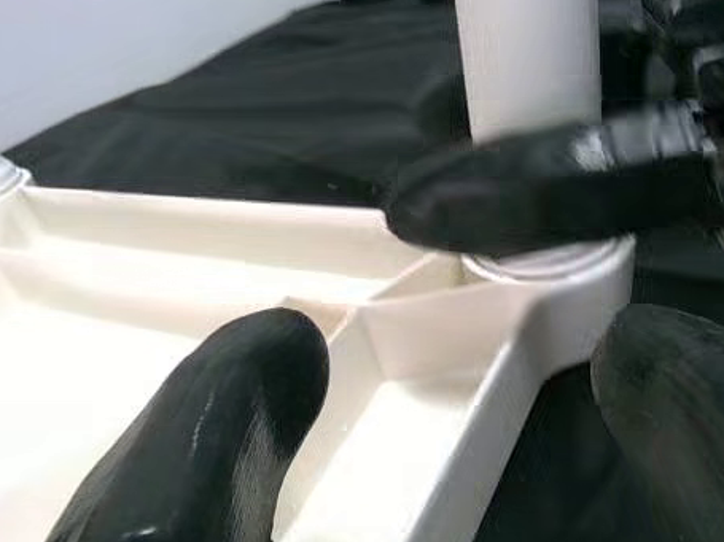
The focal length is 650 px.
Input: Which is nearest the camera out of the spot at <0, 350> and the spot at <34, 147>? Format: JSON
Output: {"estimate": "spot at <0, 350>"}
Input: Estimate the distance between the camera and the spot at <473, 509>. Use centimetres. Format: JSON
Output: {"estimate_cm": 15.4}
Input: I need to know: is the spot at <151, 404> over 14cm from the camera? Format: JSON
Output: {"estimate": false}
Input: which of the spot at <210, 309> and the spot at <406, 345> does the camera see from farther away
Format: JSON
Output: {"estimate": "spot at <210, 309>"}
Input: If I drew a straight line from the spot at <151, 404> to the spot at <411, 234>, how long would it be? Use centimetres. Format: JSON
Output: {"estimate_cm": 11.1}
Input: Report the point-to-point distance between the spot at <0, 350> and the spot at <406, 345>. Use centimetres. Format: JSON
Output: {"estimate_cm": 18.4}
